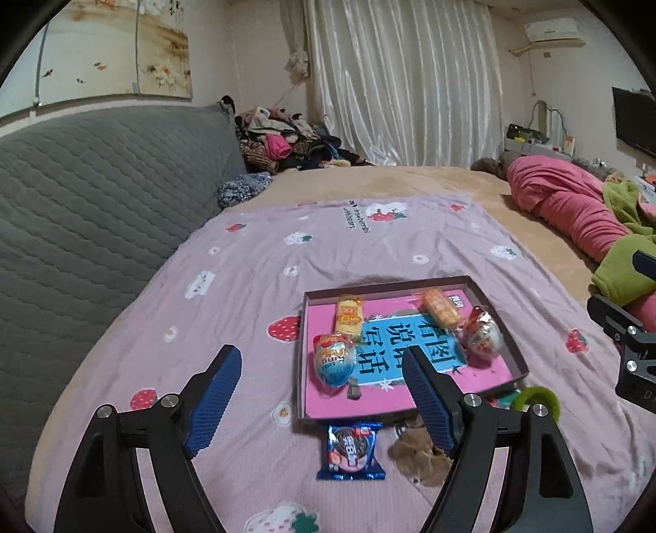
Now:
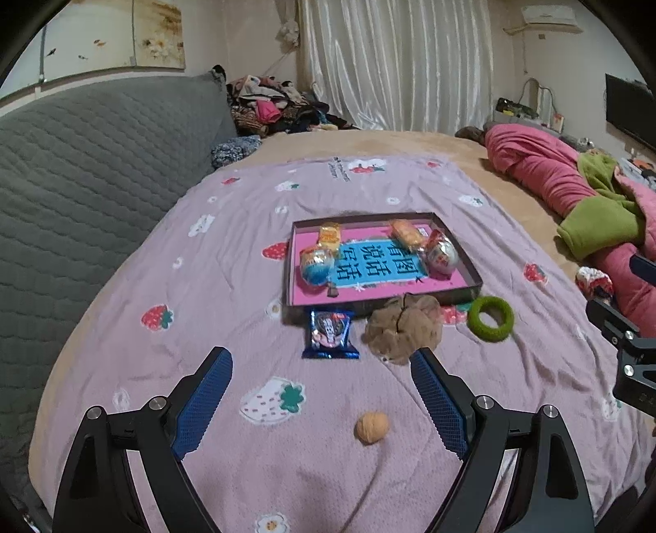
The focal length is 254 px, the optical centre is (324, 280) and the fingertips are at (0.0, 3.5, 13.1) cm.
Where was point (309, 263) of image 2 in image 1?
[326, 361]
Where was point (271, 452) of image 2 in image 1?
out of view
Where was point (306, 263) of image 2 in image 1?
[322, 360]
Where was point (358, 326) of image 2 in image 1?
[384, 436]
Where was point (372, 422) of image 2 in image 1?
out of view
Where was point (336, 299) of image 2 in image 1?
[359, 405]
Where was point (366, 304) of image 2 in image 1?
[396, 415]
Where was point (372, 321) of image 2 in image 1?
[402, 438]
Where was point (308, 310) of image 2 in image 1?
[324, 424]
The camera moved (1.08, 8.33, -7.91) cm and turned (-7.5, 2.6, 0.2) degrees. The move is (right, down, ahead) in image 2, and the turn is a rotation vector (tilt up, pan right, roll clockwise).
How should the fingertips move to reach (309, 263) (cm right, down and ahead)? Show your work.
Match in image 1: (326, 361)
Lens distortion: small
With the camera's turn undone = (326, 361) rotated by (7.5, -2.6, -0.2) degrees = (315, 326)
Shift in y = 326 − 263 = 63 px
Pixels from centre = 326 − 280 = 46 px
Depth = (focal length × move down − pixels from centre × move ahead) ÷ shift = (254 × 8.33 − 46 × (-7.91)) ÷ 63 = (2115.82 − (-363.86)) ÷ 63 = 2479.68 ÷ 63 = 39.4 cm
Right of the camera = (x − centre x) × depth ÷ focal length = (309 − 324) × 39.4 ÷ 254 = -2.3 cm
Down from the camera = (y − centre y) × depth ÷ focal length = (263 − 280) × 39.4 ÷ 254 = -2.6 cm
From the fingertips = (right, down, depth) − fingertips = (-2.3, -2.6, 39.4) − (0.0, 3.5, 13.1) = (-2.3, -6.1, 26.3) cm
Would the fingertips close on that exact spot? no
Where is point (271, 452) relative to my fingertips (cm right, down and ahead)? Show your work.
Match in image 1: out of view, so can't triangulate
Estimated depth ≈ 21.7 cm
Right of the camera ≈ -5.5 cm
Down from the camera ≈ 17.9 cm
From the fingertips = (right, down, depth) − fingertips = (-5.5, 17.9, 21.7) − (0.0, 3.5, 13.1) = (-5.5, 14.4, 8.6) cm
Would the fingertips close on that exact spot? no
